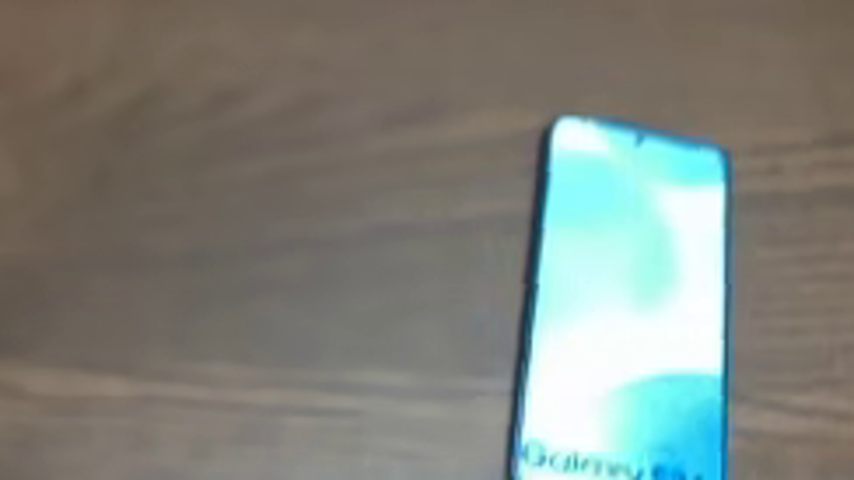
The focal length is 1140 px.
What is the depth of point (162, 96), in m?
0.453
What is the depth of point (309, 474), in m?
0.384
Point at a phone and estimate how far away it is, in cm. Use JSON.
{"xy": [624, 348], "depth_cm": 41.5}
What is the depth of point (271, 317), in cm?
41.2
